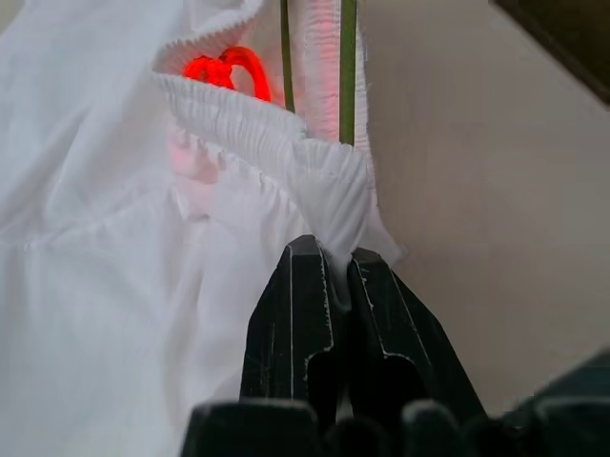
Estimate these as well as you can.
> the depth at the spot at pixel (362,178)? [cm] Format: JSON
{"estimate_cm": 7.7}
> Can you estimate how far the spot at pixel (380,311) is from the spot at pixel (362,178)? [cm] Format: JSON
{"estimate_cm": 2.8}
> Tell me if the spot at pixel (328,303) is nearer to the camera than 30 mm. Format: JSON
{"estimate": false}
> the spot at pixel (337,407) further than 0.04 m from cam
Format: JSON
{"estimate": true}
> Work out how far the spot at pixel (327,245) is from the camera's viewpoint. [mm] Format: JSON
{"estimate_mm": 77}
